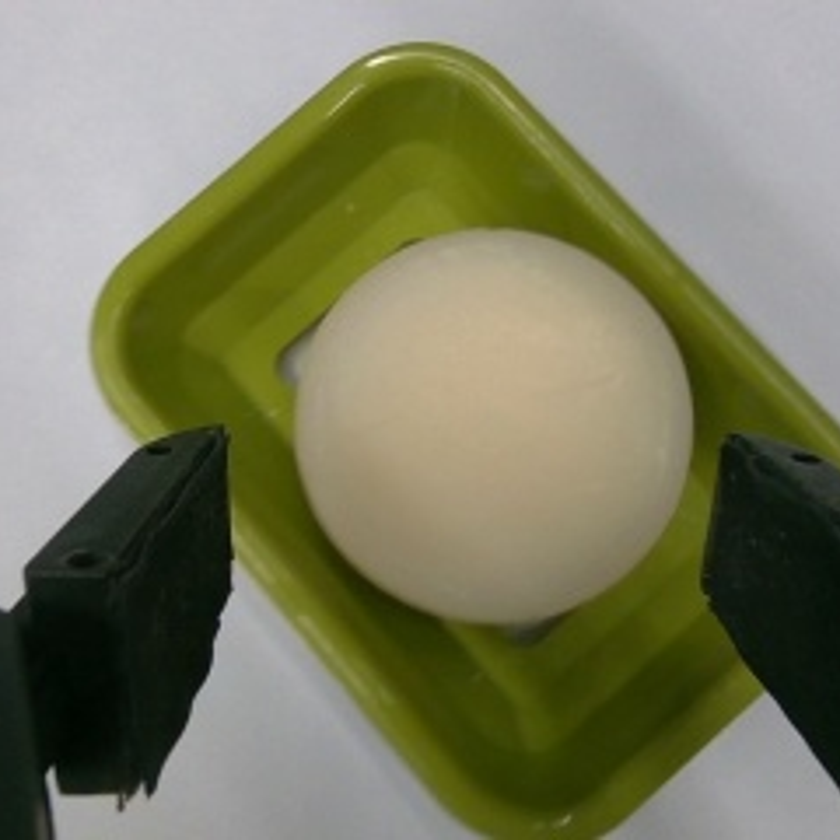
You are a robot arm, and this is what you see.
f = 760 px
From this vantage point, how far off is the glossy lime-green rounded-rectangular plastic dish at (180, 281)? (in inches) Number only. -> 5.6
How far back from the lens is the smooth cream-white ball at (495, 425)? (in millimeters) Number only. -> 122
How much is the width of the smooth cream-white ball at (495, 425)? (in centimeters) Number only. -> 6.5
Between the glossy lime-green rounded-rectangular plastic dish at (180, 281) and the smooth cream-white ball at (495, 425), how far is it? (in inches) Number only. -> 2.6
